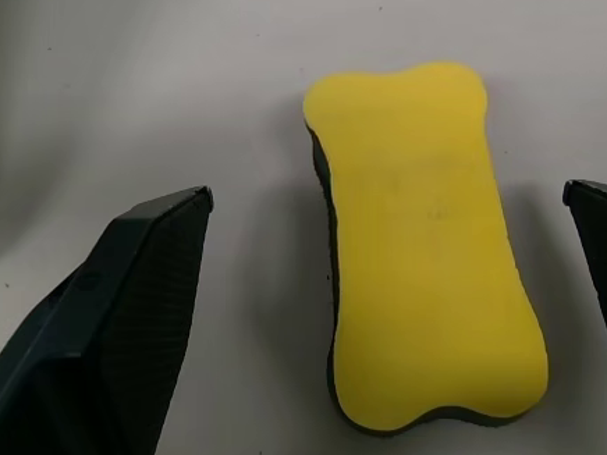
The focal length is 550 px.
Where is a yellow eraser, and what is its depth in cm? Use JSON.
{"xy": [437, 331], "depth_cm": 8.9}
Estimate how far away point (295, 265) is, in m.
0.11
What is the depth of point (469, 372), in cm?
8.7
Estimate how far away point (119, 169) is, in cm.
12.3
